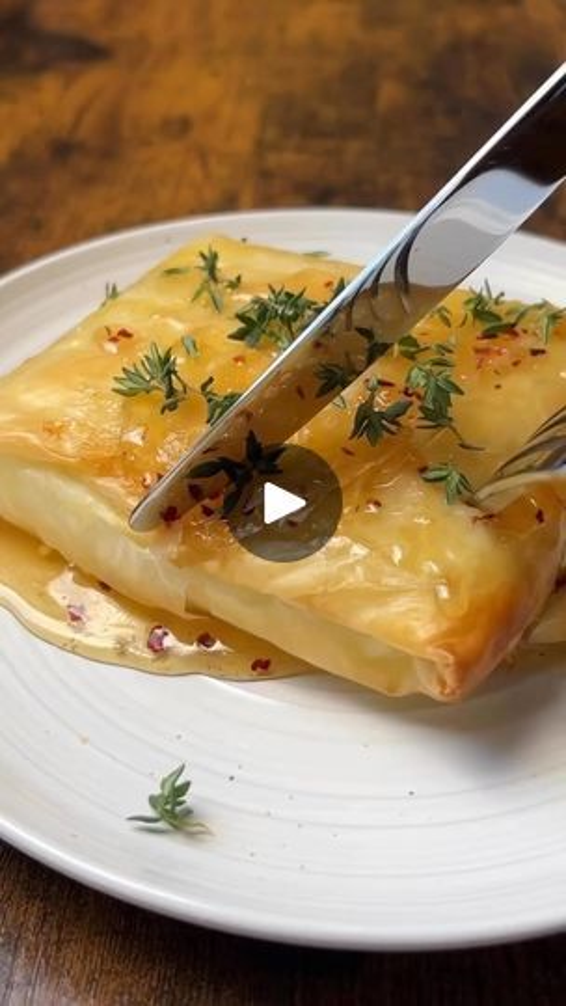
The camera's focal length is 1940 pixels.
1. Please report the distance between the lens and the green thyme leaf @ (274, 317).
A: 12 inches
B: 18 inches
B: 18 inches
2. Check whether the green thyme leaf @ (274, 317) measures more than 1.4 inches from side to side.
A: Yes
B: No
B: No
